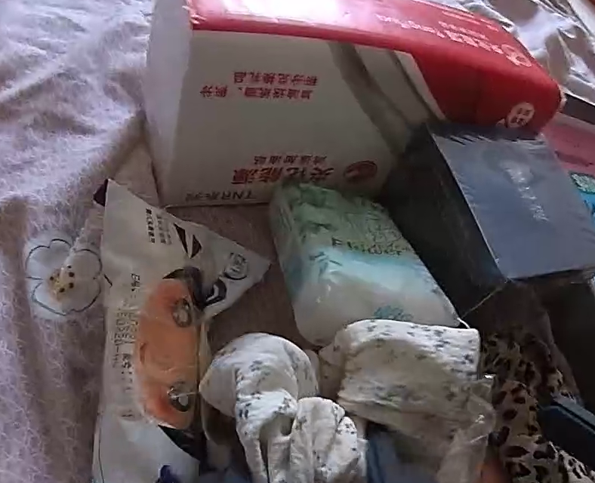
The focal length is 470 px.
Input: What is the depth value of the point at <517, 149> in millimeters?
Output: about 183 millimeters
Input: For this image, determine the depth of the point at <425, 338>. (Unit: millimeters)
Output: about 116 millimeters
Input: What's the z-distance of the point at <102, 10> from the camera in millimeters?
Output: about 234 millimeters
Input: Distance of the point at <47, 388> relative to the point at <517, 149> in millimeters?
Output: about 201 millimeters
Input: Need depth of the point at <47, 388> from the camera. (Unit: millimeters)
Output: about 123 millimeters
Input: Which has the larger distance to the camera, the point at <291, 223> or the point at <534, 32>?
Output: the point at <534, 32>
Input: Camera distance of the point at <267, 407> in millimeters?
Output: about 97 millimeters
